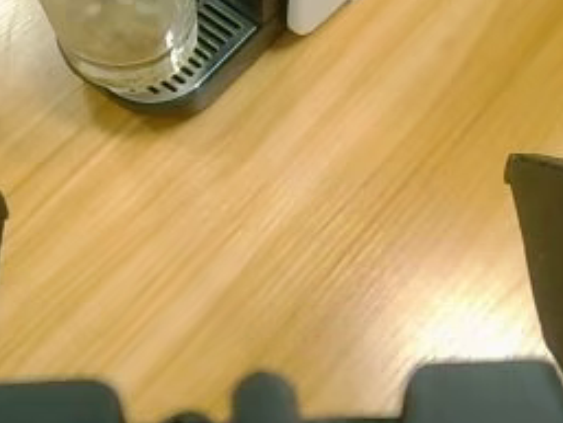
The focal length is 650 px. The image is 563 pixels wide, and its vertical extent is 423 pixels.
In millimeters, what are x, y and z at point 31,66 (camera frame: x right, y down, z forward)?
(-131, -76, 339)

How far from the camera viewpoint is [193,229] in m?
0.30

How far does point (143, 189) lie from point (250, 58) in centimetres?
8.9

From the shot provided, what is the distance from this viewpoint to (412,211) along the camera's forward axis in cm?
31.3

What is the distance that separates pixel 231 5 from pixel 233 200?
0.325 feet

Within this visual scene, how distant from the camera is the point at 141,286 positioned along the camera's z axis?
0.29 m

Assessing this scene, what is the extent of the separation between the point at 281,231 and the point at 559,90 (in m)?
0.17

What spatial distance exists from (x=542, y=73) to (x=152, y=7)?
20.8 cm

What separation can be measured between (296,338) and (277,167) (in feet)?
0.28

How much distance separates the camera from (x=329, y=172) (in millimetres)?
321

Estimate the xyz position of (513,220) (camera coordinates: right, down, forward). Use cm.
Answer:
(11.0, 0.4, 31.4)

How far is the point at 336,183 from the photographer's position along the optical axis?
0.32 metres

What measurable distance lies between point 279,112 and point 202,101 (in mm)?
40

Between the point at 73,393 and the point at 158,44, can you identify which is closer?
the point at 73,393

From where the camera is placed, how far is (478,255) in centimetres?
30.6

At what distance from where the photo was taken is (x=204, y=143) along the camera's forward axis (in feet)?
1.06

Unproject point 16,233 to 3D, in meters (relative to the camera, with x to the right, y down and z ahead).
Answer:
(-0.124, 0.010, 0.300)

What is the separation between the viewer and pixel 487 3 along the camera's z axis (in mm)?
371

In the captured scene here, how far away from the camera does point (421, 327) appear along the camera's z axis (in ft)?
0.95
